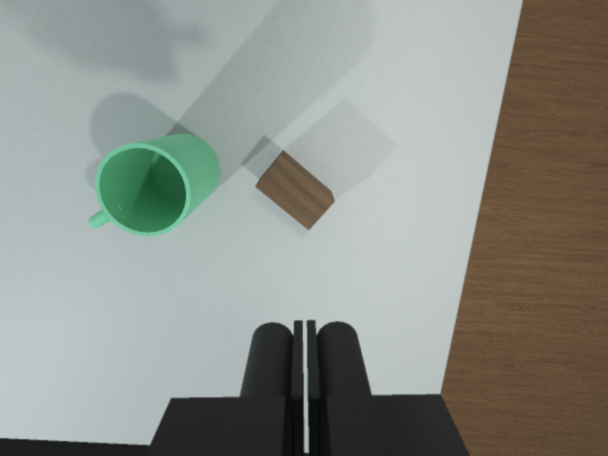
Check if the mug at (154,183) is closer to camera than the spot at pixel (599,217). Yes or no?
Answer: Yes
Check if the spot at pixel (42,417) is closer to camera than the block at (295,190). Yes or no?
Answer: No
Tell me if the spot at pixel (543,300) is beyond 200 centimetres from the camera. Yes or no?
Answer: No
